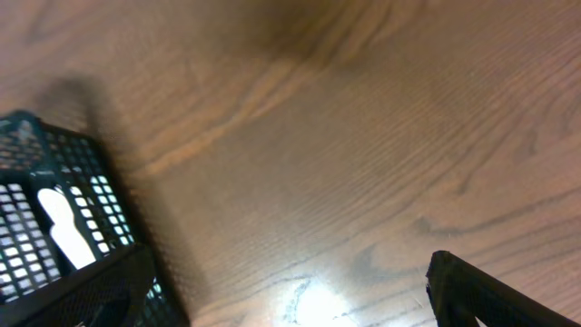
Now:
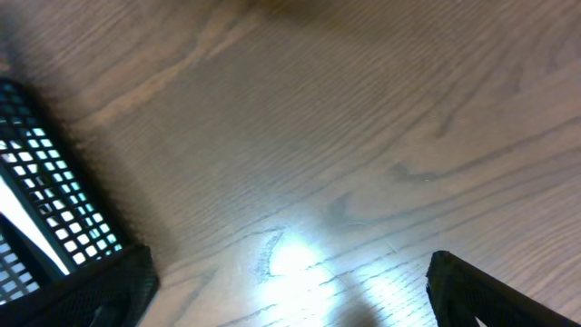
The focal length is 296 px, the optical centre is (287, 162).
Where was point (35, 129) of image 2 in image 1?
[100, 177]
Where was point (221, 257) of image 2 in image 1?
[251, 302]
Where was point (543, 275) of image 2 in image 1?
out of view
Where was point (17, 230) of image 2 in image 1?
[71, 266]
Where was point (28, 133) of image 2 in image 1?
[94, 181]
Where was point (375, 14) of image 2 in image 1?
[396, 85]
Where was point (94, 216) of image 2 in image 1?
hidden
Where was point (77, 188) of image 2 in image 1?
[129, 230]
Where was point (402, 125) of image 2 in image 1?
[424, 183]
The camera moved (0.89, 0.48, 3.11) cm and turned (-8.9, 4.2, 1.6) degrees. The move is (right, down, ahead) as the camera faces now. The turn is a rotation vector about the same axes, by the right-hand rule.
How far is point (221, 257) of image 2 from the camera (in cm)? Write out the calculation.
Same point in image 1: (251, 302)
Lens distortion: small
Corrected for the turn = (251, 302) rotated by (8.9, -4.2, -1.6) degrees = (235, 252)
Disparity in x = 235 − 221 = 14 px
Pixels from centre = 235 − 287 = -52 px
Depth = (focal length × move right − pixels from centre × move ahead) / disparity = (296 × 0.89 − (-52) × 3.11) / 14 = (263.44 − (-161.72)) / 14 = 425.16 / 14 = 30.4 cm
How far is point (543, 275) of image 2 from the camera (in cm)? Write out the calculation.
Same point in image 1: out of view, so can't triangulate
Depth by eye ≈ 29.0 cm
